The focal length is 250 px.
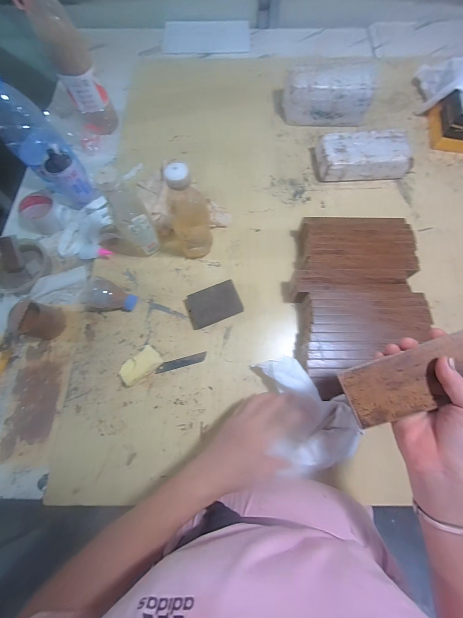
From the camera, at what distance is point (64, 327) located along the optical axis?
535 mm

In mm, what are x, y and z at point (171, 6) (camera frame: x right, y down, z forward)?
(-206, -1049, 834)

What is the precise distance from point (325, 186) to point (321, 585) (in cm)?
68.9

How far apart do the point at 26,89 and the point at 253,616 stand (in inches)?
64.90

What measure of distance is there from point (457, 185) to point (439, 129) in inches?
6.84

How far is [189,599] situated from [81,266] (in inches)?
22.66

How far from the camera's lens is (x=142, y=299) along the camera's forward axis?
1.761 ft

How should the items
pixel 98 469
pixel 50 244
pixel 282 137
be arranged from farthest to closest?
pixel 282 137 > pixel 50 244 > pixel 98 469

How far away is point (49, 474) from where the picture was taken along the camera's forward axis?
1.498 feet

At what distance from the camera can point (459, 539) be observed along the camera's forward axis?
0.233 metres

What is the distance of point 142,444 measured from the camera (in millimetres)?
463

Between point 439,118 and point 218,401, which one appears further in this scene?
point 439,118

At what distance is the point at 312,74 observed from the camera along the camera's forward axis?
595mm

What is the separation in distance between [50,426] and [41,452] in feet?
0.145

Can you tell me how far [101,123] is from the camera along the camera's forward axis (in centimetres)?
68.0

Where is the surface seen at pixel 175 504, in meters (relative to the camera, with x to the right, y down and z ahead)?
(-0.070, 0.244, 0.333)

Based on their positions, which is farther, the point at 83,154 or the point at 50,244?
the point at 83,154

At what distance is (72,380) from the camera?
500 millimetres

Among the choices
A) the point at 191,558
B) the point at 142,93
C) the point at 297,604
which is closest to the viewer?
the point at 297,604

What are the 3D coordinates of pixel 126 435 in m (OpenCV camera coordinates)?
(-0.187, 0.223, 0.470)

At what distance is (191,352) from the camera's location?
51.0 centimetres

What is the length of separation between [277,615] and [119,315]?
47.5 cm

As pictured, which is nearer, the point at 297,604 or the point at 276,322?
the point at 297,604
